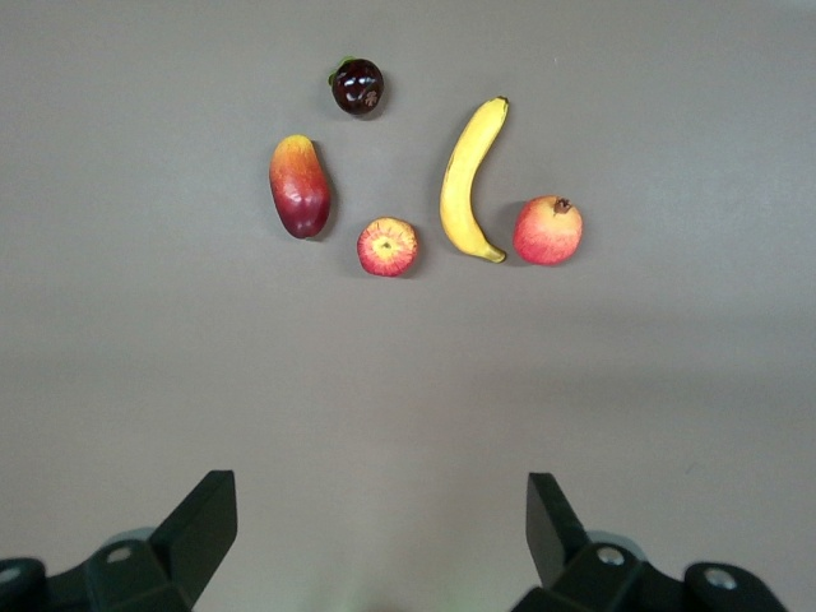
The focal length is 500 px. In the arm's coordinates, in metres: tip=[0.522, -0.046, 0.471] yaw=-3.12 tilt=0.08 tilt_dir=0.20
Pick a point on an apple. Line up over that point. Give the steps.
Apple: at (548, 223)
Where the gripper would land: (432, 321)
Error right in the image ≈ 0.133 m
Error up in the image ≈ 0.116 m
Image right, in the arm's axes = (cos(yaw), sin(yaw)) = (cos(-3.12), sin(-3.12)) = (-1.000, -0.022)
Image up, in the arm's axes = (-sin(yaw), cos(yaw)) = (0.022, -1.000)
Move = error right × image right + error up × image up = 0.133 × (-1.000, -0.022) + 0.116 × (0.022, -1.000) = (-0.130, -0.119) m
New position = tip + move = (0.522, -0.046) + (-0.130, -0.119) = (0.392, -0.165) m
Length of the move = √((-0.130)² + (-0.119)²) = 0.176 m
Lined up already (within 0.02 m)? 0.176 ≥ 0.02, so no
